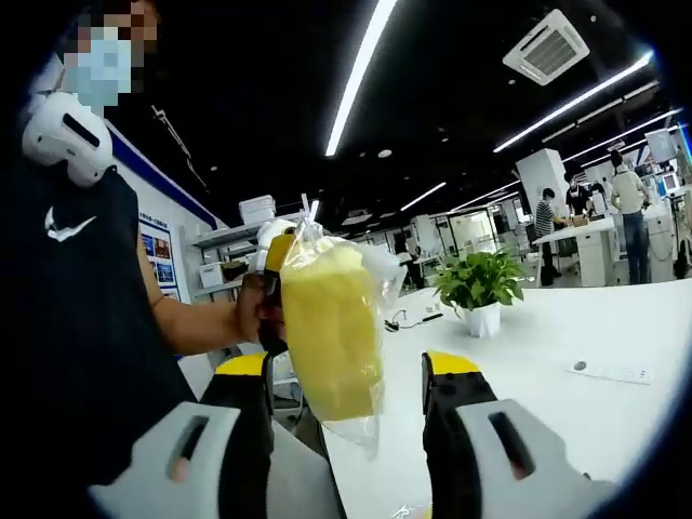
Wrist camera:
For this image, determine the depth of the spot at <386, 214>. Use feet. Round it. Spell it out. twenty feet
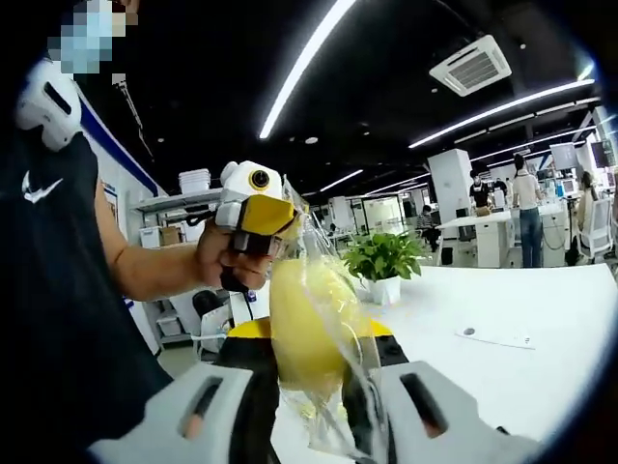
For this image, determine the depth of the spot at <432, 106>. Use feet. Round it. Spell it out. eight feet
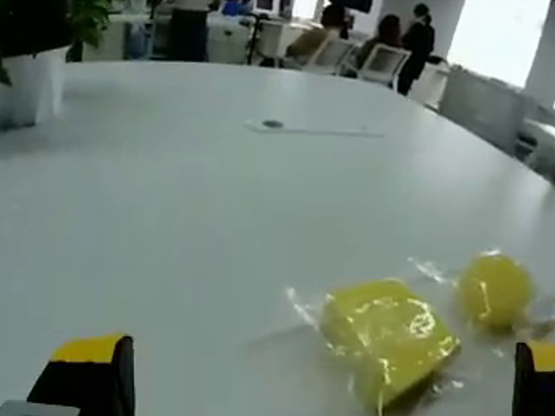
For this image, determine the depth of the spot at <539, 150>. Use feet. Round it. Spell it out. six feet
